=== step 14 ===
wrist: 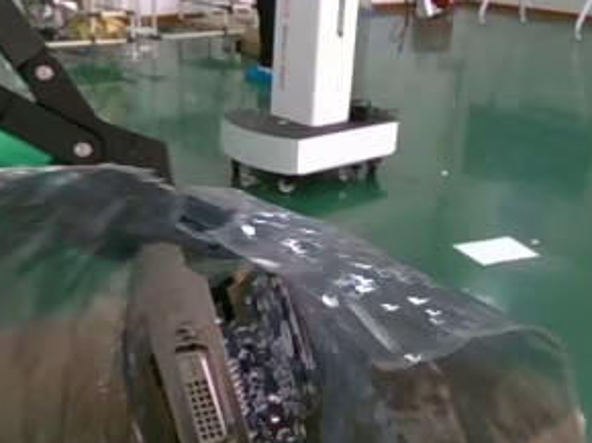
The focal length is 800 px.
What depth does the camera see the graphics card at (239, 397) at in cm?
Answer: 17.4
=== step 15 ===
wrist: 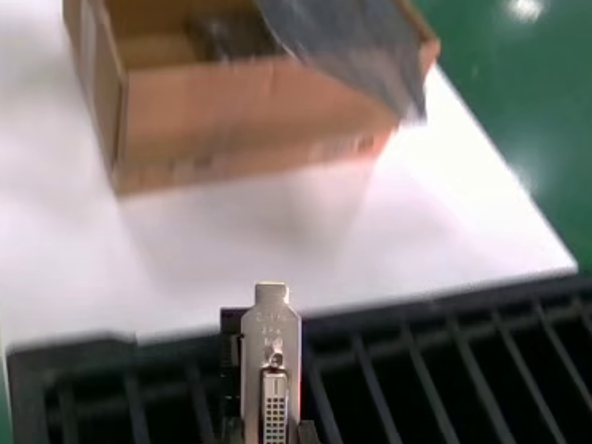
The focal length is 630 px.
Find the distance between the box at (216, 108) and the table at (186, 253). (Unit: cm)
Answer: 14.4
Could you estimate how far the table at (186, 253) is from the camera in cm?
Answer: 59.6
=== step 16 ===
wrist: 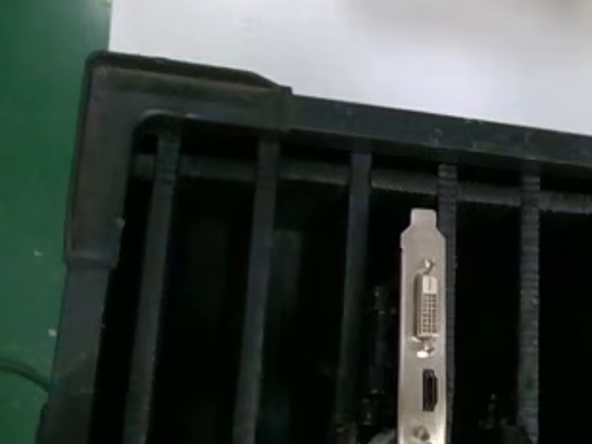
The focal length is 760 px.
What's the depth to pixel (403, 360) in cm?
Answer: 28.7
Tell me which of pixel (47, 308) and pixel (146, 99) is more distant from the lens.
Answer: pixel (47, 308)
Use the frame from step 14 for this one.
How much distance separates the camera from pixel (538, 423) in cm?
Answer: 19.9
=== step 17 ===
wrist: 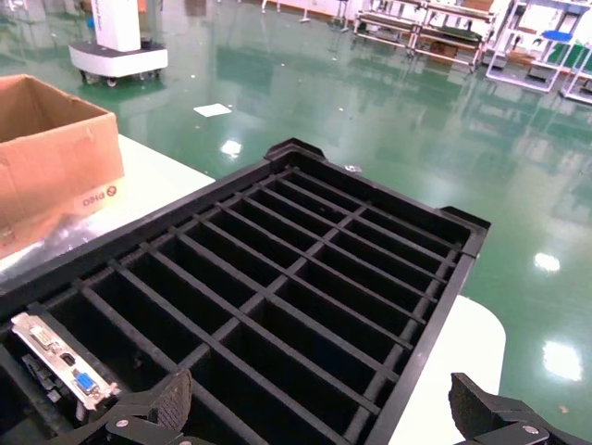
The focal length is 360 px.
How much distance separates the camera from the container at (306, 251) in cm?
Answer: 46.9
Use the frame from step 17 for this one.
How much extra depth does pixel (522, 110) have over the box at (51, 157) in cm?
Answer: 388.5
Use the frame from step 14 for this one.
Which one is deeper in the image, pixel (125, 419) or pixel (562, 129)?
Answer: pixel (562, 129)
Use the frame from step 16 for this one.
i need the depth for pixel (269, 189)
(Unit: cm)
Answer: 31.6
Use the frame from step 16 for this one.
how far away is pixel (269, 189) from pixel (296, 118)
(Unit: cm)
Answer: 3.4
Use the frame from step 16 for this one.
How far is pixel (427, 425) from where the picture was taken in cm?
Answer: 28.2
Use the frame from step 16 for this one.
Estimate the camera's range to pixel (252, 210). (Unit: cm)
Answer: 31.8
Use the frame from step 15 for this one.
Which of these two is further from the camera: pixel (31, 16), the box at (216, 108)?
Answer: pixel (31, 16)
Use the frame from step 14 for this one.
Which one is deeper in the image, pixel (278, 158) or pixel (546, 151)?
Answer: pixel (546, 151)
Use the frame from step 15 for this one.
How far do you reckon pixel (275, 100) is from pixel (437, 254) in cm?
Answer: 24.6
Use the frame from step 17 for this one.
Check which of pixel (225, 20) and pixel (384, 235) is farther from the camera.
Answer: pixel (225, 20)
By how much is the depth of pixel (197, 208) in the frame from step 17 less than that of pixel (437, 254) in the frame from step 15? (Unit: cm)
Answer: 20.9
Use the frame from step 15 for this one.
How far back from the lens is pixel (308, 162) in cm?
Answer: 68.2
